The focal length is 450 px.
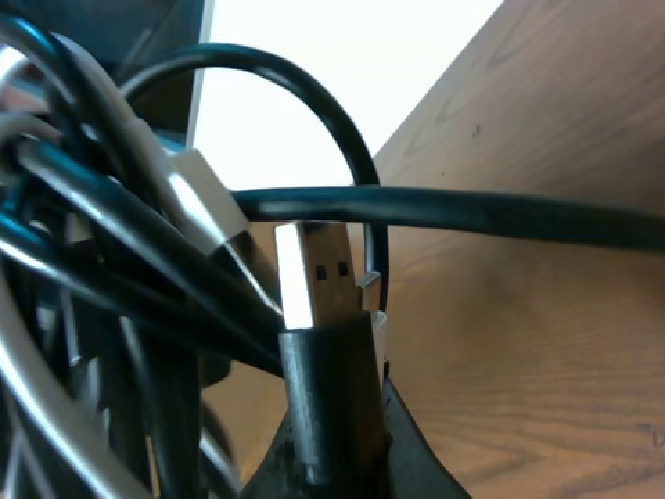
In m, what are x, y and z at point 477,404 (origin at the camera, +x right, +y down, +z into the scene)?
(0.107, 0.114, 0.332)

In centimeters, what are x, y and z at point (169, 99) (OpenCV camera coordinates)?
(-35.1, -32.5, 96.7)

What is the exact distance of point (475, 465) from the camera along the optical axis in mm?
311

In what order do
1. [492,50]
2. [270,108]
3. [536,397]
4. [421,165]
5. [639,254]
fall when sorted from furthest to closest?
[270,108], [421,165], [492,50], [536,397], [639,254]

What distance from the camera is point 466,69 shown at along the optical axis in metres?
0.575

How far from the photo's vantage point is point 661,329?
0.220 m

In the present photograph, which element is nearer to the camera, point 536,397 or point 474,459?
point 536,397

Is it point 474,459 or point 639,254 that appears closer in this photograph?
point 639,254

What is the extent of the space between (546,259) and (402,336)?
0.675 feet

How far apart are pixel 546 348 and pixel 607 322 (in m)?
0.046

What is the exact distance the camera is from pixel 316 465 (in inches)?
2.51

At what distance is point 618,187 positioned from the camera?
275 millimetres

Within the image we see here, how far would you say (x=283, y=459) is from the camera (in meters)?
0.065

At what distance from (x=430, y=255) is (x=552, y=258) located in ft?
0.616

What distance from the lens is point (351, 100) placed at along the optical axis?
77.0 centimetres

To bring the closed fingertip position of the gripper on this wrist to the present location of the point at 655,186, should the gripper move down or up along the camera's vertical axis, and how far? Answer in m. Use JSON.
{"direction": "up", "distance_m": 0.070}

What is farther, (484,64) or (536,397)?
(484,64)

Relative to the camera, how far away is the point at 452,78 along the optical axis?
61.4cm

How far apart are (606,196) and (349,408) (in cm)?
28.1

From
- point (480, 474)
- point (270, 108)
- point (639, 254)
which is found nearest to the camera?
point (639, 254)

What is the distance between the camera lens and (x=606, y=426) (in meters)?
0.230

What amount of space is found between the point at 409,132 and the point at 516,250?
1.338ft

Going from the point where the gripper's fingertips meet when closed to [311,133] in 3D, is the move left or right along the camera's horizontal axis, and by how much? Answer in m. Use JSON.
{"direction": "left", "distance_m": 0.042}

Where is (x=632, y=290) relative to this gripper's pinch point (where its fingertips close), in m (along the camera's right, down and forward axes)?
(0.163, -0.012, 0.147)

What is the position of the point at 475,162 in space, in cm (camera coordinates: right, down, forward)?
(14.9, -9.0, 46.4)

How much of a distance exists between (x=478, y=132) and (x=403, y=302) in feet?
0.669

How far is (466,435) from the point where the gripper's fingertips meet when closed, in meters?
0.276
